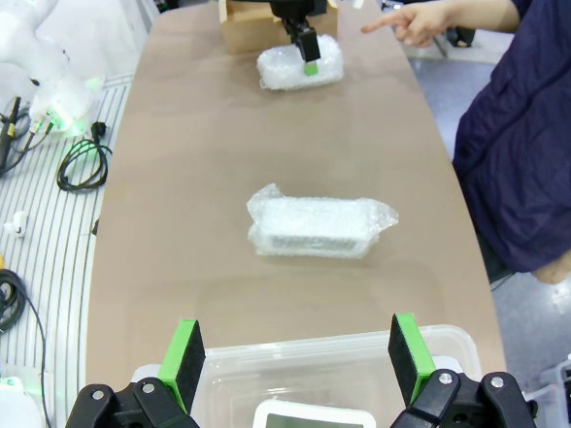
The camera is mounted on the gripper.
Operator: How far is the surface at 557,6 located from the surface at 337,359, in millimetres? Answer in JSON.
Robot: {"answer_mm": 591}
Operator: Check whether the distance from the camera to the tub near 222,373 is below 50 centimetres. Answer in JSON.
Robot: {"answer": true}
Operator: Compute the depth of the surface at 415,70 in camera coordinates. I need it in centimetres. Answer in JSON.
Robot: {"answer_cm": 198}
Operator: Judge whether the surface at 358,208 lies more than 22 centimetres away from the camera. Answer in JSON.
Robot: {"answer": true}
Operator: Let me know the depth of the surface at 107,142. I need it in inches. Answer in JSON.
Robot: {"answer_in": 31}
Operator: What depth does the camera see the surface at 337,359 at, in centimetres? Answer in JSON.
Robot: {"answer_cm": 40}
